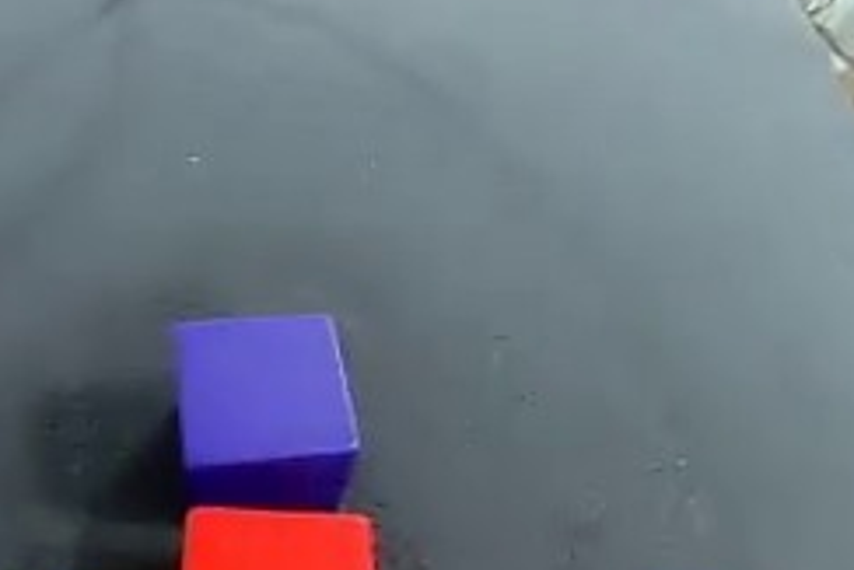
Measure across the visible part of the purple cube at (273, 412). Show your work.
Real size ≈ 3.2 cm
Endpoints: (176, 412), (355, 412)
Size in pixels = 355 - 176 = 179 px
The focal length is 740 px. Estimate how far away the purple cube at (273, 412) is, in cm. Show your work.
Distance = focal length * real size / size in pixels = 740 * 3.2 / 179 = 13.2 cm
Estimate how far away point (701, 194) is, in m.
0.238
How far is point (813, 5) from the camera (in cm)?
195.8
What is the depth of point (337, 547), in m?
0.117
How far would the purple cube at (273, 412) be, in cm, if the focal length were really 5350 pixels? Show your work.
Distance = focal length * real size / size in pixels = 5350 * 3.2 / 179 = 95.6 cm
